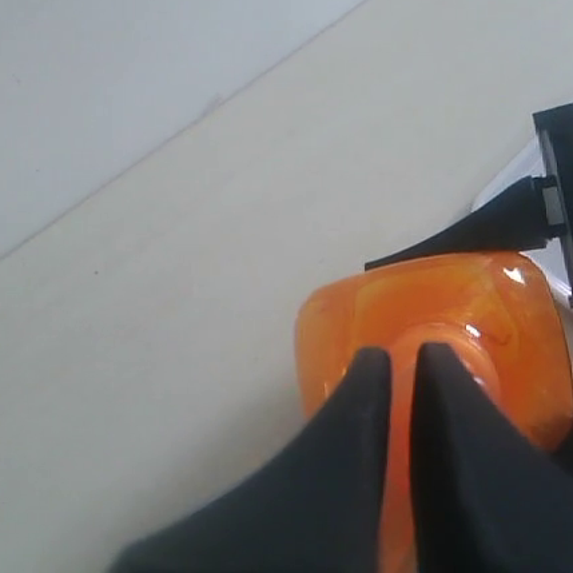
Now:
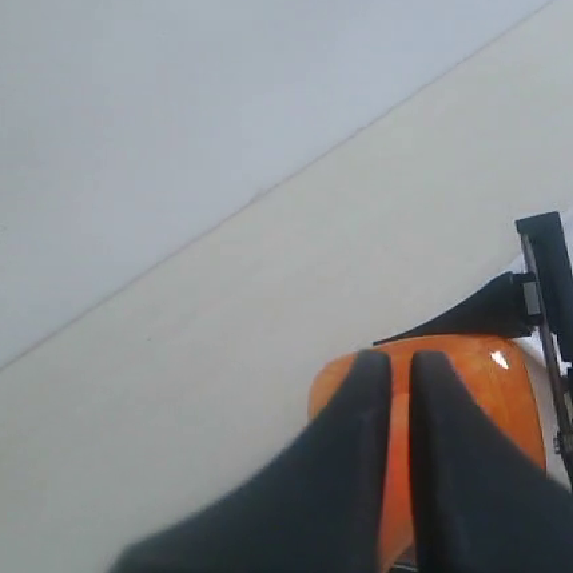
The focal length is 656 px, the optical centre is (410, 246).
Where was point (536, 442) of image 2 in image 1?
[570, 376]
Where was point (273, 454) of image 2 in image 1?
[251, 385]
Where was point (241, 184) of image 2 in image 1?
[194, 91]
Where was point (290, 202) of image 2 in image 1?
[251, 111]
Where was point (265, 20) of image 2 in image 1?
out of view
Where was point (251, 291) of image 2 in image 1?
[215, 211]
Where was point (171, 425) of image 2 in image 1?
[137, 359]
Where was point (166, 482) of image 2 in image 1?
[136, 420]
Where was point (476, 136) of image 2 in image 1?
[454, 34]
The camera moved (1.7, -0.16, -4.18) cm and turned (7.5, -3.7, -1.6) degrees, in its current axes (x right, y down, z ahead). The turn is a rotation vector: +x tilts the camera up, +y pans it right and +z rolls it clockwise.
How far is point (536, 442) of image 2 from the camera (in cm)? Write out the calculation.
Same point in image 1: (570, 376)
Lens distortion: small
Without the rotation = (570, 376) rotated by (-7.5, 3.7, 1.6) degrees = (617, 477)
Disparity in x = 617 − 536 = 81 px
Pixels from centre = 617 − 410 = 207 px
Depth = (focal length × move right − pixels from centre × move ahead) / disparity = (656 × 1.7 − 207 × (-4.18)) / 81 = (1115.2 − (-865.26)) / 81 = 1980.46 / 81 = 24.5 cm
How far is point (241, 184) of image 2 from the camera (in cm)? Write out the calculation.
Same point in image 1: (194, 91)
Lens distortion: small
Without the rotation = (194, 91) rotated by (-7.5, 3.7, 1.6) degrees = (247, 176)
Disparity in y = 176 − 184 = -8 px, too small to triangulate
Depth ≈ 55.9 cm
